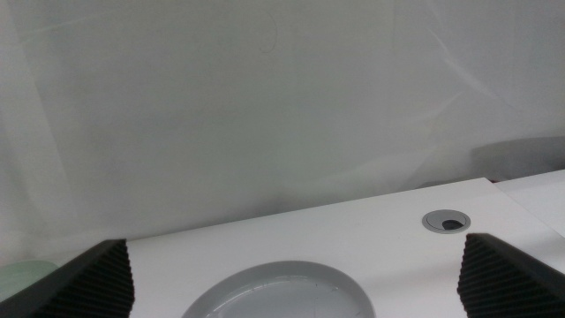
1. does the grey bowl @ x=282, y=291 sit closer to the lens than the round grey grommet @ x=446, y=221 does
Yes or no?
Yes
